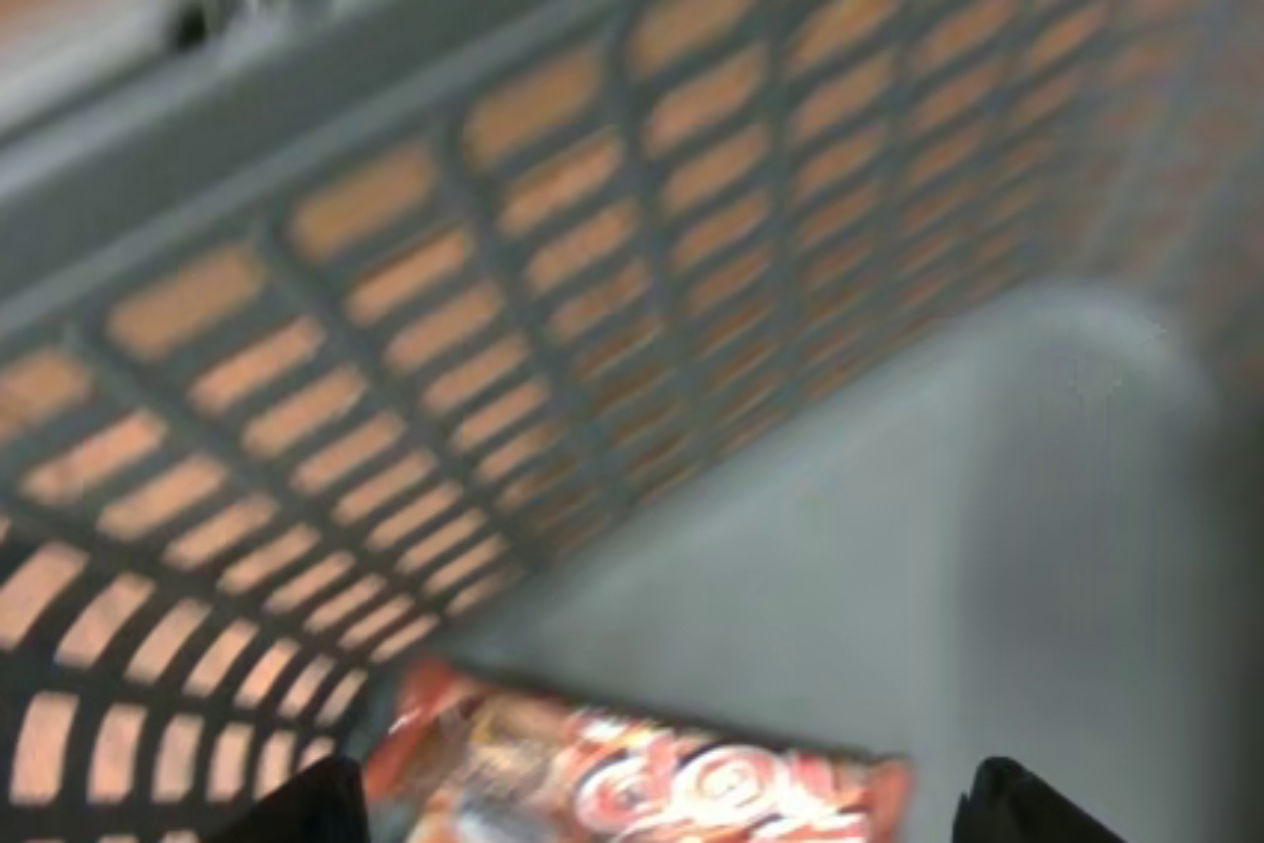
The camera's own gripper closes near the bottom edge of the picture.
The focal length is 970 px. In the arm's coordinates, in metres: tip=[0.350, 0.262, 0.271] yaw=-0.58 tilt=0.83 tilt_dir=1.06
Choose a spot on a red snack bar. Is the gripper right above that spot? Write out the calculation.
Red snack bar: pixel (781, 820)
Going straight down, the gripper lands at: (706, 834)
Offset right in the image ≈ 0.024 m
Offset up in the image ≈ 0.004 m
Image right, in the arm's axes = (cos(yaw), sin(yaw)) = (cos(-0.58), sin(-0.58)) = (0.836, -0.548)
Image up, in the arm's axes = (-sin(yaw), cos(yaw)) = (0.548, 0.836)
Move = offset right * image right + offset up * image up = 0.024 * (0.836, -0.548) + 0.004 * (0.548, 0.836) = (0.022, -0.010) m
Target = tip + move = (0.350, 0.262) + (0.022, -0.010) = (0.372, 0.252) m
Distance to move = sqrt(0.022^2 + (-0.010)^2) = 0.024 m
Lined up (within 0.02 m)? 0.024 >= 0.02, so no
